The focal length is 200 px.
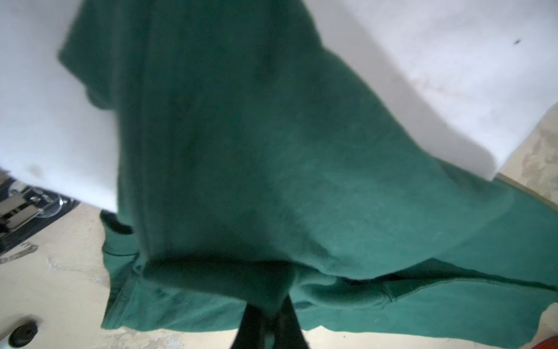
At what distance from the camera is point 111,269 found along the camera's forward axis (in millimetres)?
155

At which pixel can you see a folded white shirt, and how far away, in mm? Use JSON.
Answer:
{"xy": [452, 76], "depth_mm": 79}

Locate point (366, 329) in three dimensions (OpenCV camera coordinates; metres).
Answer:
(0.129, 0.196, 0.255)

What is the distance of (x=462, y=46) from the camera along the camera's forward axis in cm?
7.5

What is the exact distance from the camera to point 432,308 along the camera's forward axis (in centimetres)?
25.0

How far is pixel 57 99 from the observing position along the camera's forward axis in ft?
0.207

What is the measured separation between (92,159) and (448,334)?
1.515 feet

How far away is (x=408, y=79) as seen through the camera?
76 mm

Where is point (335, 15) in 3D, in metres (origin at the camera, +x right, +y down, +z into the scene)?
(0.023, -0.049, 0.066)

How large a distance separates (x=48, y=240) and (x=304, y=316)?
239mm

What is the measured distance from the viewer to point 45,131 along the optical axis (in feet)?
0.216

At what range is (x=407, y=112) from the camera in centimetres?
8.0

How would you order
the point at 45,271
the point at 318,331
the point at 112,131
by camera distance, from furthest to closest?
the point at 318,331
the point at 45,271
the point at 112,131

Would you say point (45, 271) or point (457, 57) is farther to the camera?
point (45, 271)

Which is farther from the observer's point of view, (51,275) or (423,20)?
(51,275)

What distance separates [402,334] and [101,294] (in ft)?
1.247

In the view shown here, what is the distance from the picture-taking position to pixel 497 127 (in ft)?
0.294

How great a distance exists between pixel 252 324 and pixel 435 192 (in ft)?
0.286
